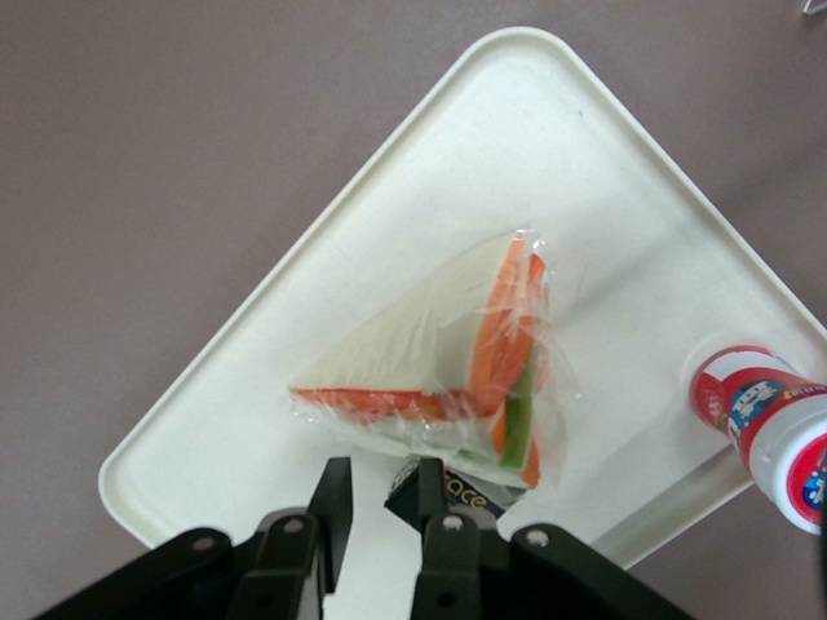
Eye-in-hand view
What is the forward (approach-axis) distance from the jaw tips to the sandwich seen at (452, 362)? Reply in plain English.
Something like 15 millimetres.
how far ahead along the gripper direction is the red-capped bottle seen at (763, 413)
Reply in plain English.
Around 57 millimetres forward.
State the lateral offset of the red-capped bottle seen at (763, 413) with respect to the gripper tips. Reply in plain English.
About 156 millimetres right.
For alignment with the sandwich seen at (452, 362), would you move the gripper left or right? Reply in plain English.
That's right.
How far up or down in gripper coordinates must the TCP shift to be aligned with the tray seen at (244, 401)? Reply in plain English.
The up/down move of the end effector in its own frame that lines it up with the tray seen at (244, 401) is 21 millimetres down.
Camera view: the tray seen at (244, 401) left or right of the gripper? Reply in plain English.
The tray seen at (244, 401)? left.
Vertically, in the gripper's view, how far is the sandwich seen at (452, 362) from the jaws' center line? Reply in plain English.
That's 35 millimetres up, gripper frame.
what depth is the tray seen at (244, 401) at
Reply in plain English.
The tray seen at (244, 401) sits about 303 millimetres away.
